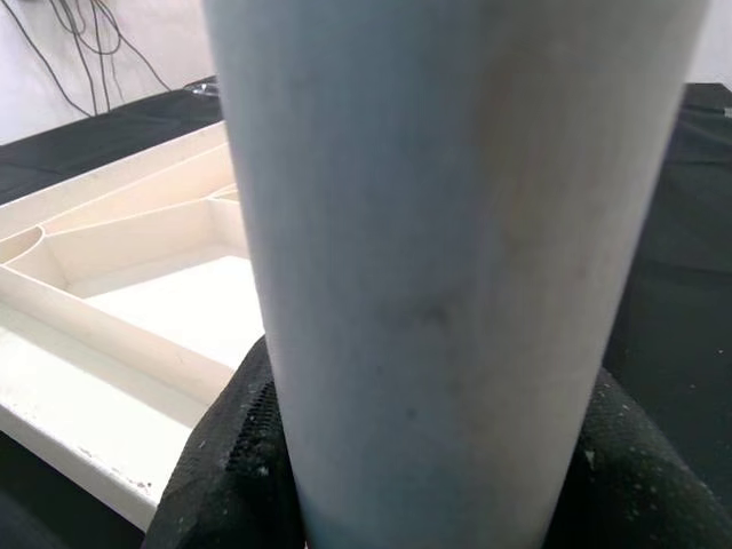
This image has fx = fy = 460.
nearest to cam (point x=122, y=400|point x=263, y=277): Point x=263, y=277.
nearer the camera, the white tube at x=456, y=251 or point x=78, y=288: The white tube at x=456, y=251.
point x=122, y=400 to the white tube at x=456, y=251 dist: 0.181 m.
point x=32, y=367 vs point x=243, y=450 depth delta: 0.142 m.
